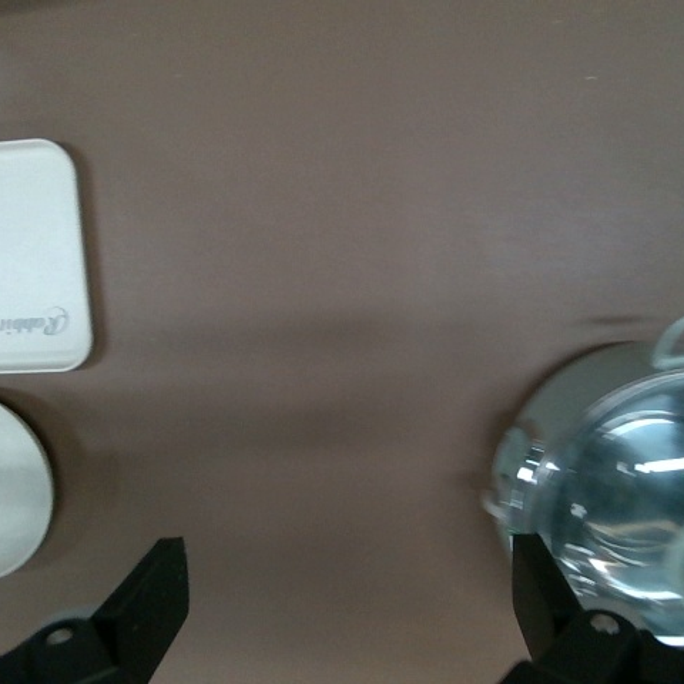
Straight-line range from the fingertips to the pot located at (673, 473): 14.7 inches.
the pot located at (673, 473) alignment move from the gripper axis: 9.7 inches to the right / 3.0 inches down.
